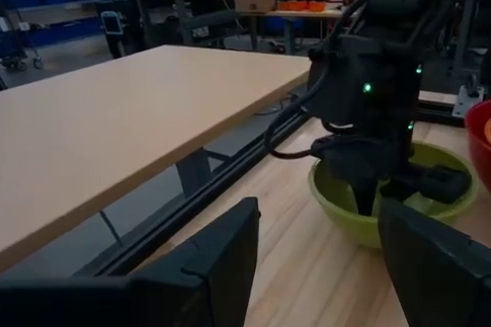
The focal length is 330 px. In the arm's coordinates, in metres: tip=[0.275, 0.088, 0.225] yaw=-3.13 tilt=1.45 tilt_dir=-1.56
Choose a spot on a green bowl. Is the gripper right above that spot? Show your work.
Green bowl: pixel (330, 189)
Where the gripper would land: below the picture
Gap right in the picture ~ 0.027 m
Gap up in the picture ~ 0.266 m
Picture right, in the arm's axes = (cos(yaw), sin(yaw)) = (cos(-3.13), sin(-3.13)) = (-1.000, -0.012)
Picture up, in the arm's axes = (-sin(yaw), cos(yaw)) = (0.012, -1.000)
Move = gap right * picture right + gap up * picture up = 0.027 * (-1.000, -0.012) + 0.266 * (0.012, -1.000) = (-0.024, -0.266) m
New position = tip + move = (0.275, 0.088) + (-0.024, -0.266) = (0.251, -0.178) m
Distance to move = sqrt((-0.024)**2 + (-0.266)**2) = 0.267 m
Lined up (within 0.02 m)? 0.267 >= 0.02, so no
